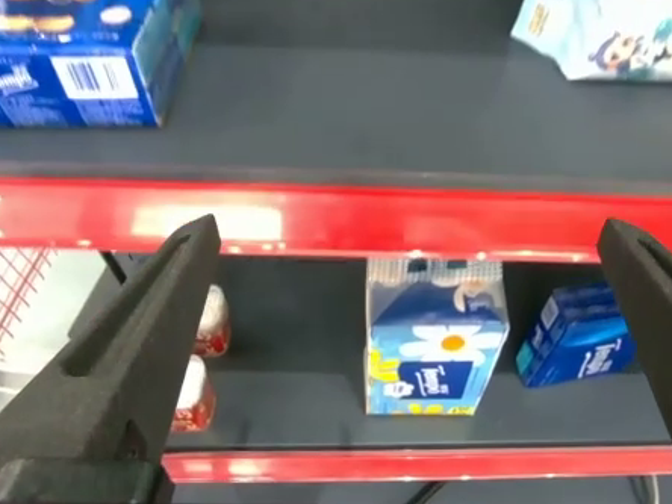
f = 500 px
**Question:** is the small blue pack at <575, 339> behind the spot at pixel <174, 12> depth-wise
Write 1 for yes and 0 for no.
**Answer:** 1

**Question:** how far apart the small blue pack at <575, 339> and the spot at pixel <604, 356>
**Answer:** approx. 7.9 cm

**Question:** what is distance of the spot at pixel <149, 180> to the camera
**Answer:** approx. 28.5 cm

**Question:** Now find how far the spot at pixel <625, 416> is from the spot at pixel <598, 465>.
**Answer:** approx. 7.2 cm

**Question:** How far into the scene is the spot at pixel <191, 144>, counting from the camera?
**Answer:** approx. 29.8 cm

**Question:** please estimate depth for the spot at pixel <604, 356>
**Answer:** approx. 60.0 cm

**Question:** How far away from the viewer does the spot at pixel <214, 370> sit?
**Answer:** approx. 67.8 cm

